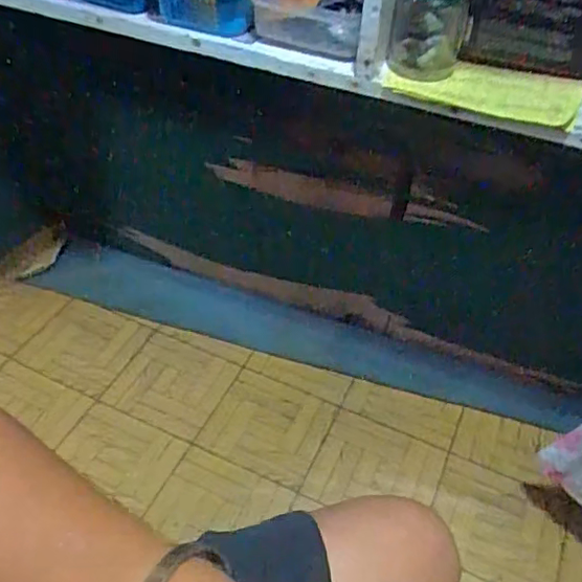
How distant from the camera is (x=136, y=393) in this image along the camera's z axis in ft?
3.85

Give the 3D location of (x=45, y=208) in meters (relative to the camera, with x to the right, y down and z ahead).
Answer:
(-0.531, -0.173, 1.356)

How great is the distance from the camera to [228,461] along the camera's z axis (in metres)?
1.06

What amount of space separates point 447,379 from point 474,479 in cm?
25.6

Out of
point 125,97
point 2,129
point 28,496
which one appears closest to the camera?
point 28,496

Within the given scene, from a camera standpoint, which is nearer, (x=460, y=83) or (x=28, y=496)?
(x=28, y=496)

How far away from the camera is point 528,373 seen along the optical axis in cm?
119.3

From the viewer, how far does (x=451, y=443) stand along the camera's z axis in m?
1.10

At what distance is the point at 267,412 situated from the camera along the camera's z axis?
1153 millimetres

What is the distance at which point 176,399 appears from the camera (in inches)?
45.91

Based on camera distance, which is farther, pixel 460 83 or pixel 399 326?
pixel 399 326

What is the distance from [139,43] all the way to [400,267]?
0.62 m

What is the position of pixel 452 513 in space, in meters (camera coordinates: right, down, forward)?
(0.277, 0.383, 1.012)

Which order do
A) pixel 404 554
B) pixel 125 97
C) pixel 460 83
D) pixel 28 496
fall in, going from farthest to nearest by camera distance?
1. pixel 125 97
2. pixel 460 83
3. pixel 404 554
4. pixel 28 496

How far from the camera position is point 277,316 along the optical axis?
133.4 centimetres

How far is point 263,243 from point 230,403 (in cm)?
33.9

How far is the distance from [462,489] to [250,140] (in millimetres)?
694

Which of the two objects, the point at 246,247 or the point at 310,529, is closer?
the point at 310,529

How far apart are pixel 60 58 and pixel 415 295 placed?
0.74 metres

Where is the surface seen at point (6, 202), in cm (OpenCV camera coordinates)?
(-60.9, -18.4, 134.5)

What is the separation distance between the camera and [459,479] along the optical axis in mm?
1056

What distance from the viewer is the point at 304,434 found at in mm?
1114

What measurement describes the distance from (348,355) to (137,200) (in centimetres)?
54.6
